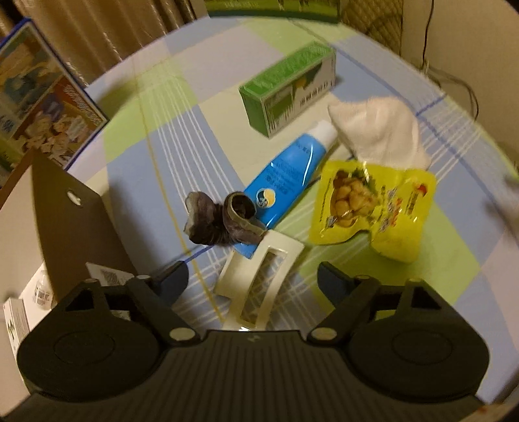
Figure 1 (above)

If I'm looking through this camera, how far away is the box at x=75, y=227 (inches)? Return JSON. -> {"answer_in": 6.1}
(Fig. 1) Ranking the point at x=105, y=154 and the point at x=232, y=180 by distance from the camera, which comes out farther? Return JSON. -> {"answer": "point at x=105, y=154"}
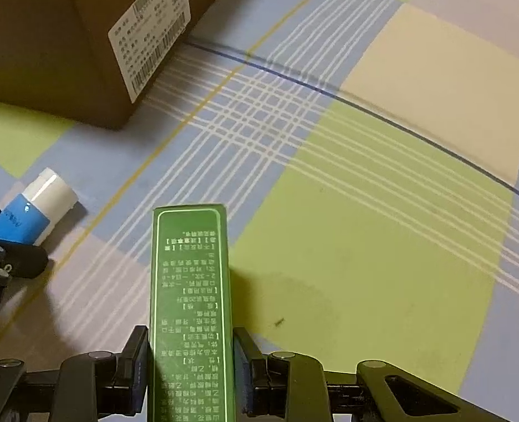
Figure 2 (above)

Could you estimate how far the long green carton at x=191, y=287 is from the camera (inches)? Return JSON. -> {"answer_in": 5.3}
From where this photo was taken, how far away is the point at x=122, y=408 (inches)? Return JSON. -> {"answer_in": 3.6}
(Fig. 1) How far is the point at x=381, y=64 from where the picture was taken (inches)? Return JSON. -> {"answer_in": 10.4}
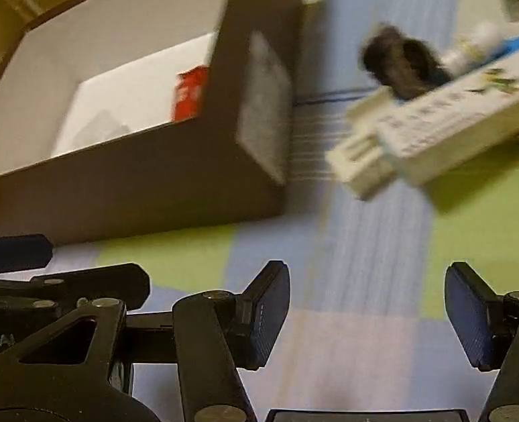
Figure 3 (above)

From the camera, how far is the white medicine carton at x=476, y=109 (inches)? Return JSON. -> {"answer_in": 10.4}
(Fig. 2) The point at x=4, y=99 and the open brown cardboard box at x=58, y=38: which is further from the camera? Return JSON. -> {"answer": "point at x=4, y=99"}
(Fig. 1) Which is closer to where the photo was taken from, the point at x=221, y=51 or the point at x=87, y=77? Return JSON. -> {"answer": "point at x=221, y=51"}
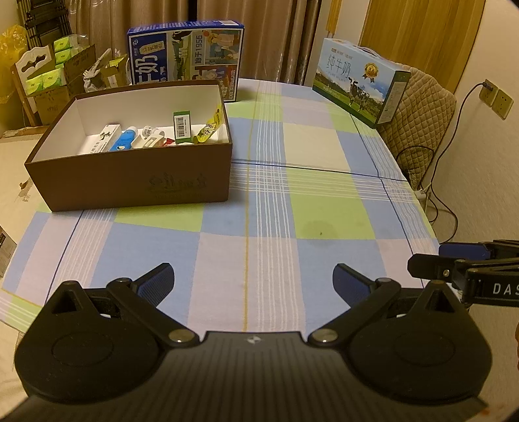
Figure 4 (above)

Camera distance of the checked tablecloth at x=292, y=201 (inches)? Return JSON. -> {"answer_in": 16.7}
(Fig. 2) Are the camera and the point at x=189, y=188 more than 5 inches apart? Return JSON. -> {"answer": true}
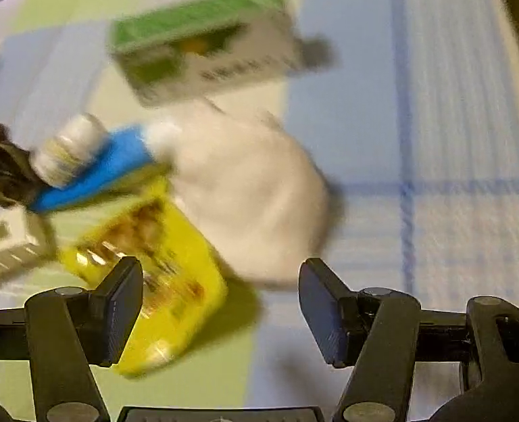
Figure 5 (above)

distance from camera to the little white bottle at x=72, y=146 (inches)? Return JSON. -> {"answer_in": 11.3}
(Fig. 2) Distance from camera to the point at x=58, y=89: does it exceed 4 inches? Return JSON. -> {"answer": true}
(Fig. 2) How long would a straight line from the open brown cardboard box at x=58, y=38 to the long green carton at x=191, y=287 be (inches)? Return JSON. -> {"answer_in": 6.5}
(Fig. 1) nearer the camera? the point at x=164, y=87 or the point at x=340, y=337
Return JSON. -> {"answer": "point at x=340, y=337"}
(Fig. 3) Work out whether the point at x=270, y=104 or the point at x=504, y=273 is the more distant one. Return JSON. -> {"answer": "point at x=270, y=104"}
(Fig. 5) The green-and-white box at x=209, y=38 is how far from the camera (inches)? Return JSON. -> {"answer_in": 11.4}
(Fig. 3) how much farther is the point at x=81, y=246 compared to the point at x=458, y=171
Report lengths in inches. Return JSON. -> {"answer_in": 6.0}
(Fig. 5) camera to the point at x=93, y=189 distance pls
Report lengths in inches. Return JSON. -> {"answer_in": 11.7}
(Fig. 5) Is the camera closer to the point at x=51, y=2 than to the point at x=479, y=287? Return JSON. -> {"answer": false}
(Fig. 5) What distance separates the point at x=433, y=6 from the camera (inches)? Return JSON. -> {"answer_in": 12.8}
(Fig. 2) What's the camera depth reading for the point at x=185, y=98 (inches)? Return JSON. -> {"answer_in": 11.1}
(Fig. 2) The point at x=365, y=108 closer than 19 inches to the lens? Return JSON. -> {"answer": true}
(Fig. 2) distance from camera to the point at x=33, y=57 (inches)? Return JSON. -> {"answer_in": 8.6}
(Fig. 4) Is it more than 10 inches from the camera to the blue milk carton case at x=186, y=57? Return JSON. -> {"answer": true}
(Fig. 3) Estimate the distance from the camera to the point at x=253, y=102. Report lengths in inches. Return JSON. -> {"answer_in": 13.4}
